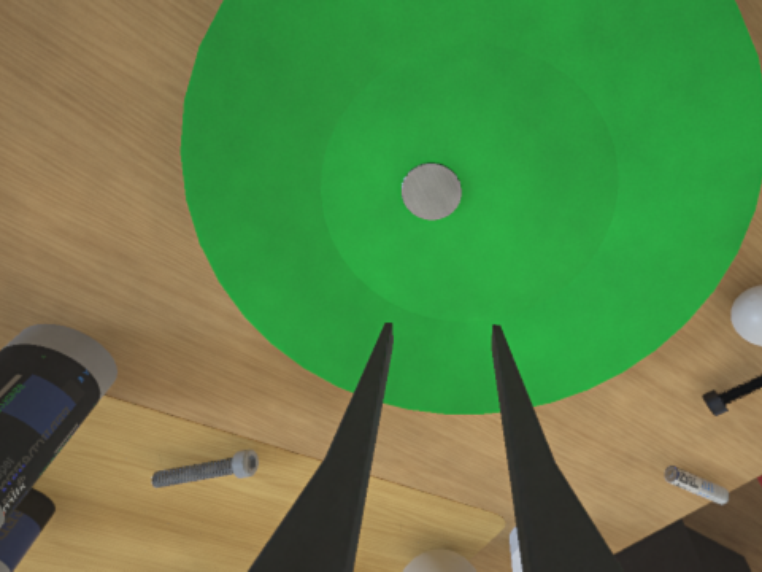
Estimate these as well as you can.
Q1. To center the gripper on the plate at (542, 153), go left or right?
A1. right

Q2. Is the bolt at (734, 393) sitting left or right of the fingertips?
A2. right

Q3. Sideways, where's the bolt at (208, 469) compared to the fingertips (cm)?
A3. 13.8 cm to the left

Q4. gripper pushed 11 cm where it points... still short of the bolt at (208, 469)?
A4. no

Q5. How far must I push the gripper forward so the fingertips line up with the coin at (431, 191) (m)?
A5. 0.062 m

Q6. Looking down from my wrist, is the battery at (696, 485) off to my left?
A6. no

